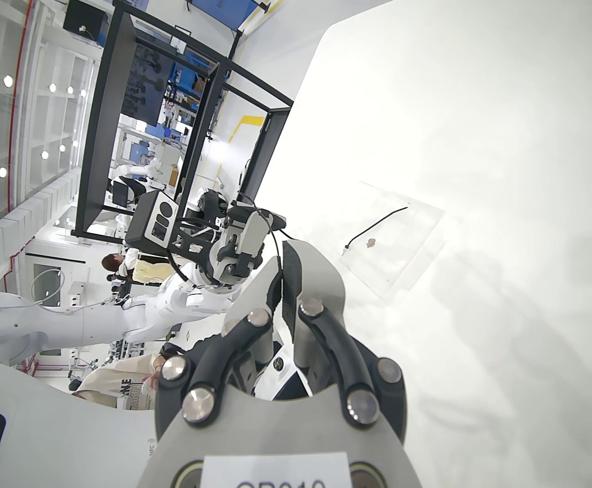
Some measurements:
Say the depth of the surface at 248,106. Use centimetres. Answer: 281.8 cm
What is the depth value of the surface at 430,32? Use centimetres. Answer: 27.7 cm
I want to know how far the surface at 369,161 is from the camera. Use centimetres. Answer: 32.8 cm
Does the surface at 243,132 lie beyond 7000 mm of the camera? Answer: no
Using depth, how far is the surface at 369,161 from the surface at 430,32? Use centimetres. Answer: 19.7 cm
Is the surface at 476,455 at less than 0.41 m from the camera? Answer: yes
